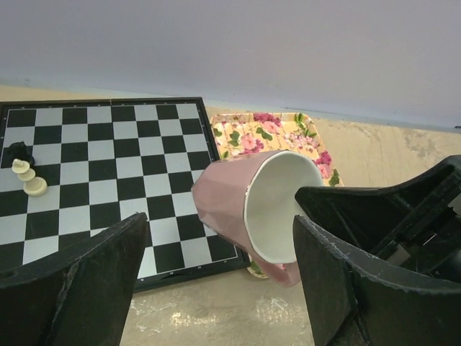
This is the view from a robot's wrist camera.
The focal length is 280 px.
For a person standing where the camera is and facing the same way, which hand, right or left, is farther from the chessboard near [116, 158]? -> right
Suppose a fan blew on the chessboard near [116, 158] from the side that faces away from the centre of the picture. Which way would it get pushed, right or left? -> right
